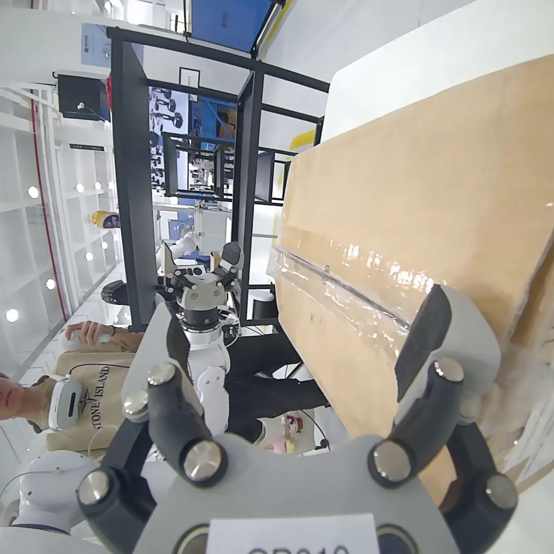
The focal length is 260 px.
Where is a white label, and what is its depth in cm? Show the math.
Pixel: (339, 533)
Opposite edges: (209, 533), (376, 533)
Apparent size = 376 - 209 = 167 px
Actual size ≈ 3.0 cm
Distance from the camera = focal length * actual size / apparent size = 260 * 3.0 / 167 = 4.7 cm
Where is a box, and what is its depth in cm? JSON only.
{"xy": [518, 199], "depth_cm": 8.4}
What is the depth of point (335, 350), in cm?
22.1
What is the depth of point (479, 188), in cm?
9.5
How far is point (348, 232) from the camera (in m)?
0.188
